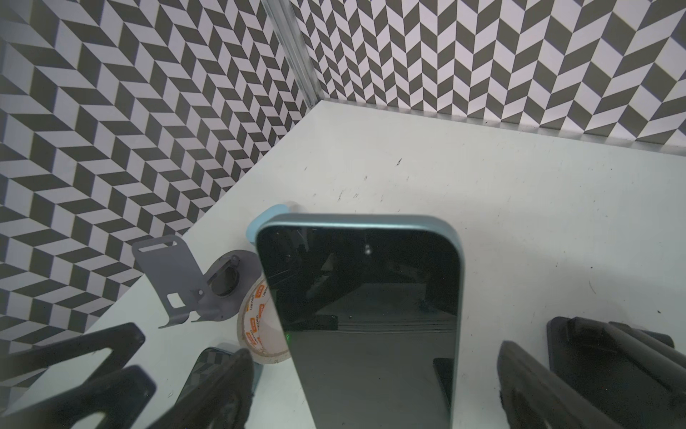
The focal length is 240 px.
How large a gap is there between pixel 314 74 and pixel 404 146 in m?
0.257

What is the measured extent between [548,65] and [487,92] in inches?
2.70

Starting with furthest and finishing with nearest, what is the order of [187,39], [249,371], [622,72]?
[187,39] → [622,72] → [249,371]

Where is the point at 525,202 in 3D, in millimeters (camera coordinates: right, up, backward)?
(173, 23, -260)

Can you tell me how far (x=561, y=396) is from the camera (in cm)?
6.5

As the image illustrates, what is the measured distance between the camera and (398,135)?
377 mm

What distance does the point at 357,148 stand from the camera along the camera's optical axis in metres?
0.380

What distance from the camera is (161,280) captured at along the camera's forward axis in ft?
0.721

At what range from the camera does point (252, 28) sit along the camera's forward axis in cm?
39.3

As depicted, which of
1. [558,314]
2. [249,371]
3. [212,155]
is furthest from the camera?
[212,155]

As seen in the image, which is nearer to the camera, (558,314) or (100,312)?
(558,314)

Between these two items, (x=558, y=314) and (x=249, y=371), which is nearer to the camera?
(x=249, y=371)

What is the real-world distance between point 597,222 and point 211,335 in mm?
405

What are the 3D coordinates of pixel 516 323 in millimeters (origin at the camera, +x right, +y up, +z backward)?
(125, -77, -200)

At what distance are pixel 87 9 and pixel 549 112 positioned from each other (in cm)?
54.2

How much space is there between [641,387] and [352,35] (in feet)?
1.574

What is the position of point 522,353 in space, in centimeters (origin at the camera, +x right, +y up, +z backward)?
(5.6, -4.3, -8.6)

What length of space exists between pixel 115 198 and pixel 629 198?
2.005 feet

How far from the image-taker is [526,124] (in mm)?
330

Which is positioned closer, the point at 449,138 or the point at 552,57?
the point at 552,57

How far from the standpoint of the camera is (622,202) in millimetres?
237

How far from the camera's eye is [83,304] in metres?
0.334

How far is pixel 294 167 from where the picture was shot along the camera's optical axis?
0.384 meters
